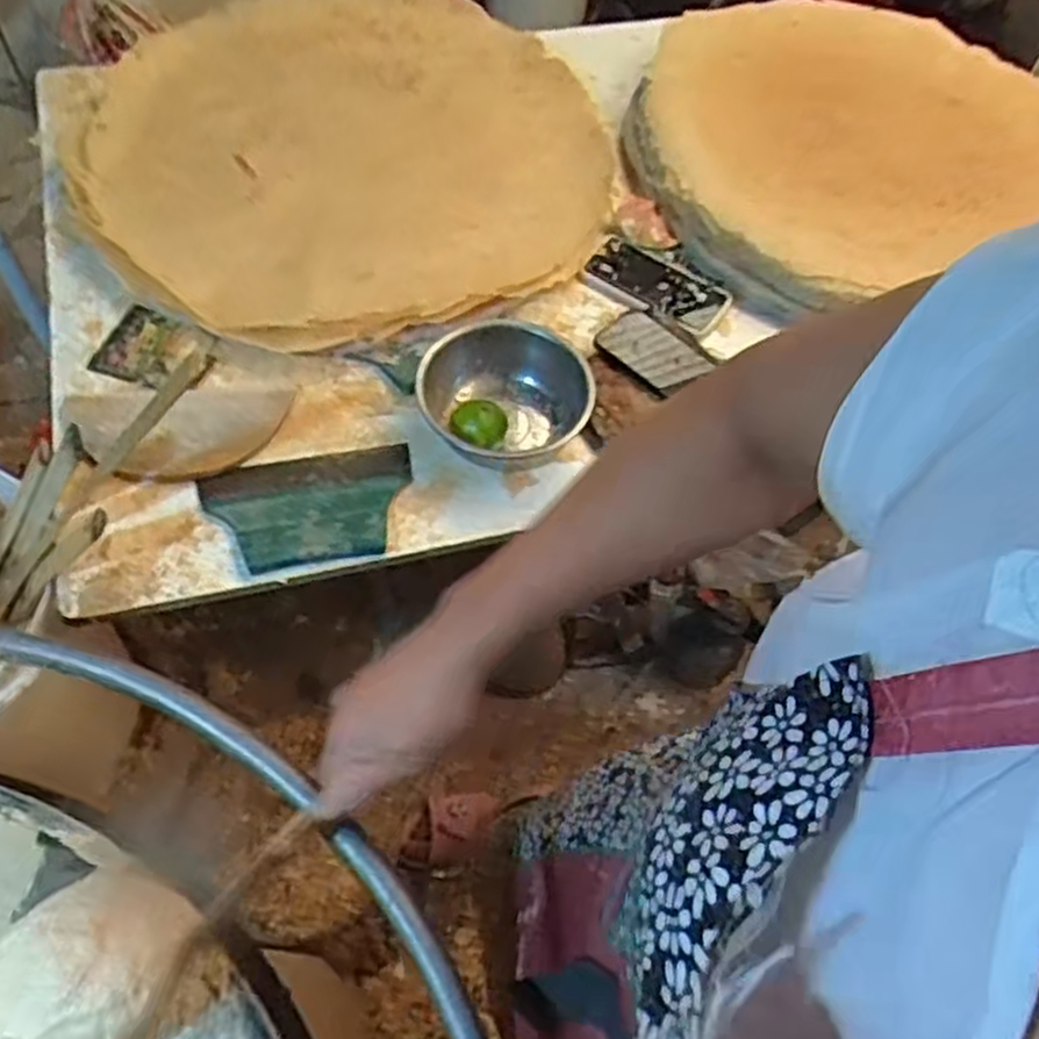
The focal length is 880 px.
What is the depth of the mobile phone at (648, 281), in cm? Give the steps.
Edges: (593, 254), (723, 315)
Actual size across the view: about 16.2 cm
Size in the image = sqrt((723 - 593)^2 + (315 - 254)^2) = 144 px
Distance = focal length * actual size / size in the image = 880 * 16.2 / 144 = 99.0 cm
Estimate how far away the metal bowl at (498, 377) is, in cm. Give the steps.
Edges: (414, 393), (595, 393)
Actual size across the view: about 17.7 cm
Size in the image = 595 - 414 = 181 px
Distance = focal length * actual size / size in the image = 880 * 17.7 / 181 = 86.1 cm
